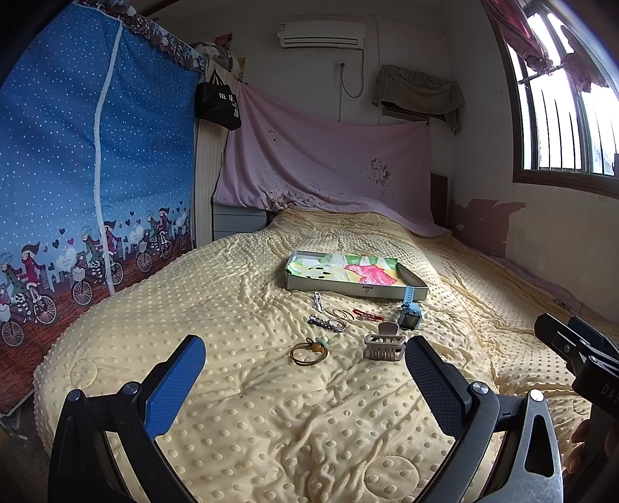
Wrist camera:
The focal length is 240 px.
Q: If you stretched a string from the white clip at (318, 301) straight to the yellow dotted bedspread at (240, 406), how long would it be?
A: 0.2 m B: 0.3 m C: 0.8 m D: 0.5 m
A: B
Q: What is the distance between the camera and the white clip at (318, 301)?
A: 2.1 m B: 1.0 m C: 0.2 m D: 0.5 m
A: D
Q: Where along the depth axis is the spot at (456, 96), counting from the camera?
A: 1.3 m B: 2.3 m
A: A
Q: Checking: how far is the yellow dotted bedspread at (240, 406) from my camera right now?
A: 0.6 m B: 0.2 m C: 0.4 m
A: B
Q: Of the pink cloth at (329, 171) and the shallow box at (350, 288), which lies nearer to the camera?
A: the shallow box B: the pink cloth
A: A
Q: Which object has the greater depth, the blue watch at (409, 313) or the spot at (218, 231)?
A: the blue watch at (409, 313) B: the spot at (218, 231)
A: B
Q: What is the distance between the camera and the spot at (401, 240)?
A: 1.2 m B: 0.7 m C: 0.3 m D: 0.4 m
A: A
